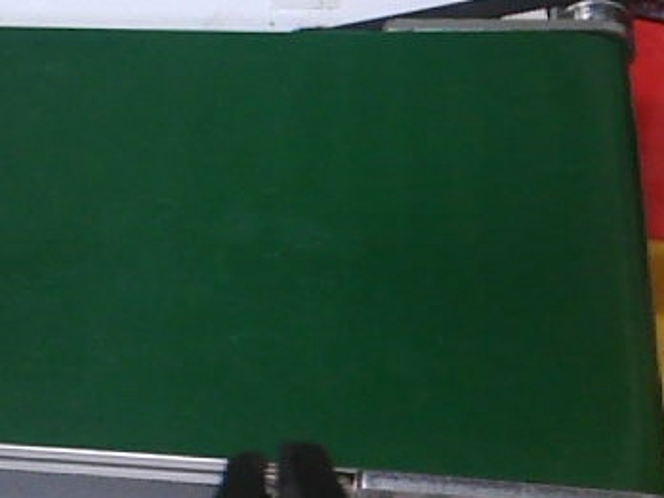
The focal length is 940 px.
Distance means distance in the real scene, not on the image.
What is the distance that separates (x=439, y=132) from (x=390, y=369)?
3.16 inches

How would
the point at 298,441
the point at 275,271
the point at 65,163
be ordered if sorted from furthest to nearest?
the point at 65,163
the point at 275,271
the point at 298,441

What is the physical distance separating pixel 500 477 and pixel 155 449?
0.090 metres

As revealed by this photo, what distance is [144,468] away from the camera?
249mm

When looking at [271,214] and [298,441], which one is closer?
[298,441]

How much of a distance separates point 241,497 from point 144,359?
16.6cm

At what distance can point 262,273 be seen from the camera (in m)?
0.271

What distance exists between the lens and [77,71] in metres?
0.311

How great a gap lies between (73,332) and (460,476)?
11.4 centimetres

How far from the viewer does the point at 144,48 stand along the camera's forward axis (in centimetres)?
31.5

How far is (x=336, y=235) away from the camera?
277 millimetres

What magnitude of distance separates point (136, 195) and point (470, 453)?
125mm

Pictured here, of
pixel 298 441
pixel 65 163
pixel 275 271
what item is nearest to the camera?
pixel 298 441

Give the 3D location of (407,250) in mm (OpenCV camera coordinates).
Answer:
(22, 1, 273)

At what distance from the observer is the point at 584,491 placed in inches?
9.33

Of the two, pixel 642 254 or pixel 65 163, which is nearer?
pixel 642 254

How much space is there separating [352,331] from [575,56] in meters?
0.118

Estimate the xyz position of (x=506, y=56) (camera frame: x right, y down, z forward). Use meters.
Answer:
(0.055, -0.061, 0.306)

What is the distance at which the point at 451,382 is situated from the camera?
25.2 centimetres

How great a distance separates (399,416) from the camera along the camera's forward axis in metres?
0.248

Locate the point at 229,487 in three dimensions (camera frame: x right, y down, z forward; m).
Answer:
(-0.011, 0.026, 0.101)

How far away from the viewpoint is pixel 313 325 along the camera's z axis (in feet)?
0.860

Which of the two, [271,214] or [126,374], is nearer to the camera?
[126,374]
